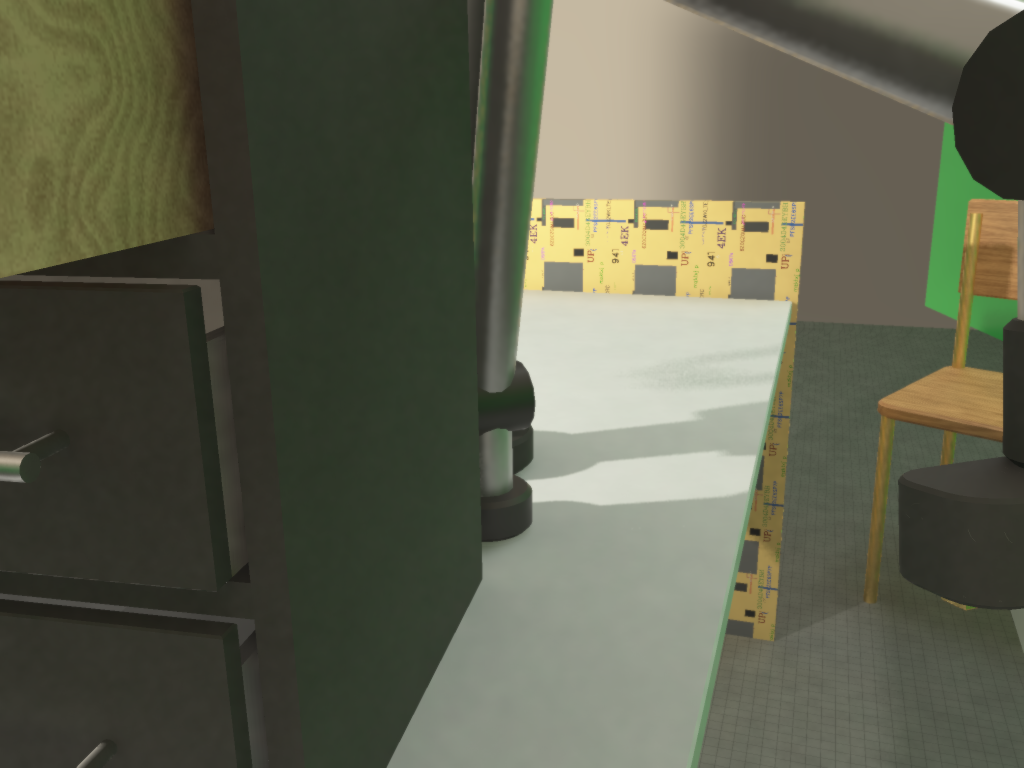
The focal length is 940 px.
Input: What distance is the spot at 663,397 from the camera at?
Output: 116cm.
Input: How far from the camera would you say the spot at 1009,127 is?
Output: 30cm.
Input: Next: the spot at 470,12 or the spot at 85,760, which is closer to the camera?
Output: The spot at 85,760.
